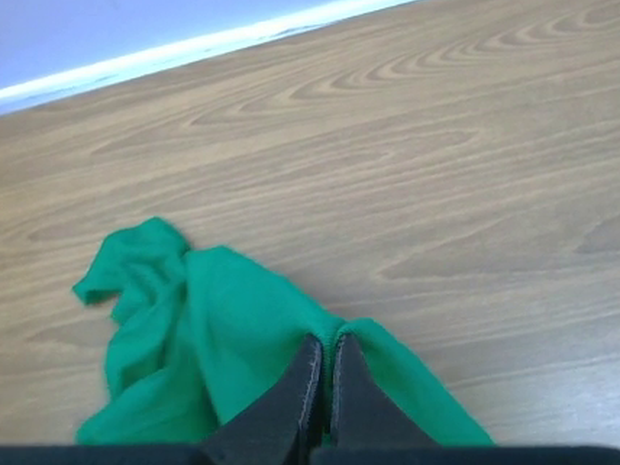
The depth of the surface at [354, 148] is 45.2 centimetres.
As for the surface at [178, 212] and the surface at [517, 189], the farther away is the surface at [178, 212].
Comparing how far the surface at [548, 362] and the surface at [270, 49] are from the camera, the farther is the surface at [270, 49].
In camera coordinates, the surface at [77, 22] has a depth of 53.1 centimetres.
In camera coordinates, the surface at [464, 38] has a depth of 46.0 centimetres.
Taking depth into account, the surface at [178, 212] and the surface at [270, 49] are 16.5 centimetres apart.
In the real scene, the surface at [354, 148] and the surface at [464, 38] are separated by 12.7 centimetres, point to point.
